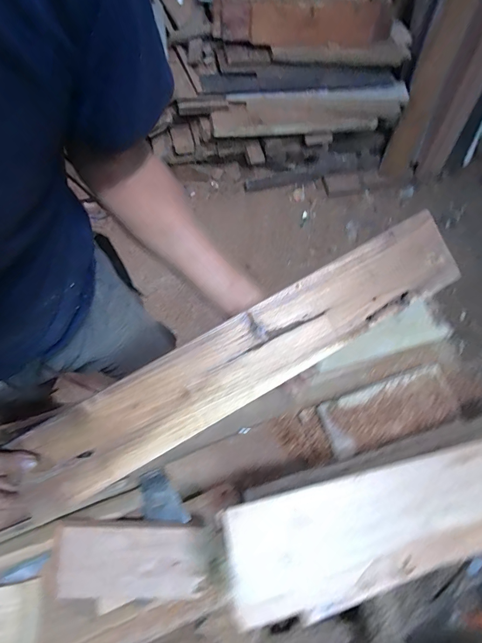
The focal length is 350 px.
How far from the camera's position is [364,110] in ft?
4.573

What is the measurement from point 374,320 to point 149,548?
515mm

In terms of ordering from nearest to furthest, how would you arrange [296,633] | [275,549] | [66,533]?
[275,549] < [66,533] < [296,633]

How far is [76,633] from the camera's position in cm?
57.3

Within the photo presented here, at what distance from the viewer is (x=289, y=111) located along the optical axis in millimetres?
1348

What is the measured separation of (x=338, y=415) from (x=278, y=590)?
0.387 metres

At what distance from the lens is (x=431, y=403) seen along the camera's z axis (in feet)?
2.382

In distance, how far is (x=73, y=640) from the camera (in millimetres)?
571

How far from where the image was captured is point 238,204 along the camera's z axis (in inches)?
65.57

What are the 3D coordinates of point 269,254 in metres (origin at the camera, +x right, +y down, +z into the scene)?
(0.137, -0.316, 1.649)

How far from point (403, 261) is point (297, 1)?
130.7 centimetres

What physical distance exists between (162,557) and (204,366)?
0.367m

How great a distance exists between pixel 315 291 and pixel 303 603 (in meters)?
0.344

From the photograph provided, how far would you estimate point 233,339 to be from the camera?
1.460 ft

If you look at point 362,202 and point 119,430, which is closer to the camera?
point 119,430

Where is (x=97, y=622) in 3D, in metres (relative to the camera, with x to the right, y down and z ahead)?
(-0.243, 0.508, 0.587)

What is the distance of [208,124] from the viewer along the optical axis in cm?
139.3

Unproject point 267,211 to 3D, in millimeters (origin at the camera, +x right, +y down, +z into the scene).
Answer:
(126, -518, 1641)

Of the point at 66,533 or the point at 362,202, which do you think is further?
the point at 362,202

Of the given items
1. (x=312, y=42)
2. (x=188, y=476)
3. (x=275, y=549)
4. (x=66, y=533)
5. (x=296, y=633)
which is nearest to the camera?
(x=275, y=549)

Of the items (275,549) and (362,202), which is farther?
(362,202)

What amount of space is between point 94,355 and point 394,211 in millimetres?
1617

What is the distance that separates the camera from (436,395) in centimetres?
73.7
